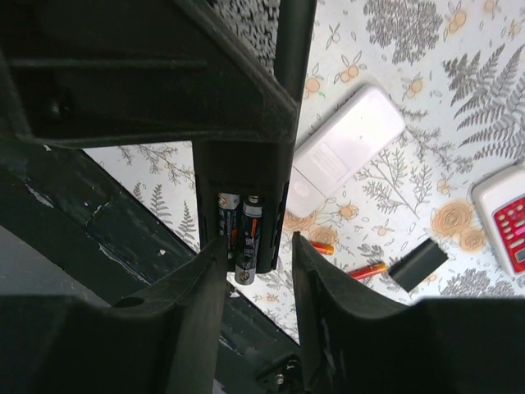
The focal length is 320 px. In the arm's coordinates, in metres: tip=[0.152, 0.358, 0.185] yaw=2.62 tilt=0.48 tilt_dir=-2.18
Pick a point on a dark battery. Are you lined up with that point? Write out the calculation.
Dark battery: at (252, 209)
Going straight down, the gripper lands at: (259, 241)
Gap right in the picture ≈ -0.004 m
Gap up in the picture ≈ 0.019 m
Picture right, in the arm's axes = (cos(yaw), sin(yaw)) = (cos(2.62), sin(2.62)) = (-0.867, 0.498)
Picture up, in the arm's axes = (-sin(yaw), cos(yaw)) = (-0.498, -0.867)
Move = gap right × picture right + gap up × picture up = -0.004 × (-0.867, 0.498) + 0.019 × (-0.498, -0.867) = (-0.006, -0.018) m
New position = tip + move = (0.152, 0.358) + (-0.006, -0.018) = (0.146, 0.340) m
Distance to move = √((-0.006)² + (-0.018)²) = 0.019 m
Lined up (within 0.02 m)? 0.019 < 0.02, so yes
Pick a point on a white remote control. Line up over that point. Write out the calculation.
White remote control: at (369, 121)
Going straight down, the gripper lands at: (259, 241)
Gap right in the picture ≈ 0.100 m
Gap up in the picture ≈ 0.032 m
Picture right, in the arm's axes = (cos(yaw), sin(yaw)) = (cos(2.62), sin(2.62)) = (-0.867, 0.498)
Picture up, in the arm's axes = (-sin(yaw), cos(yaw)) = (-0.498, -0.867)
Move = gap right × picture right + gap up × picture up = 0.100 × (-0.867, 0.498) + 0.032 × (-0.498, -0.867) = (-0.103, 0.022) m
New position = tip + move = (0.152, 0.358) + (-0.103, 0.022) = (0.049, 0.380) m
Distance to move = √((-0.103)² + 0.022²) = 0.105 m
Lined up before the move (within 0.02 m)? 0.105 ≥ 0.02, so no
